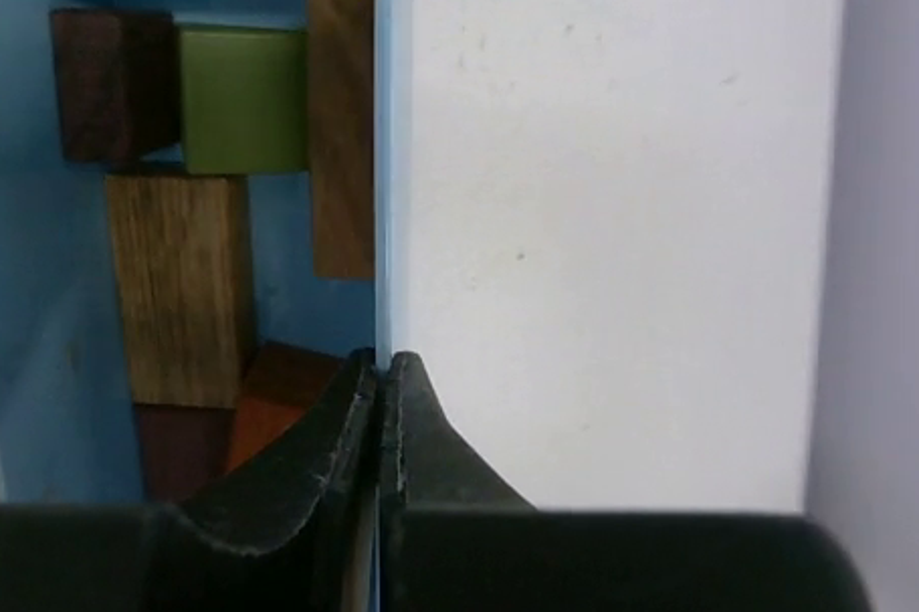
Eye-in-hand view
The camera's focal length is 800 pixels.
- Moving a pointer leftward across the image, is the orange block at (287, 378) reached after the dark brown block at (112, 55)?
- no
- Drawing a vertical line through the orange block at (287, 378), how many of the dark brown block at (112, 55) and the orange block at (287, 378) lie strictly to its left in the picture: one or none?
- one
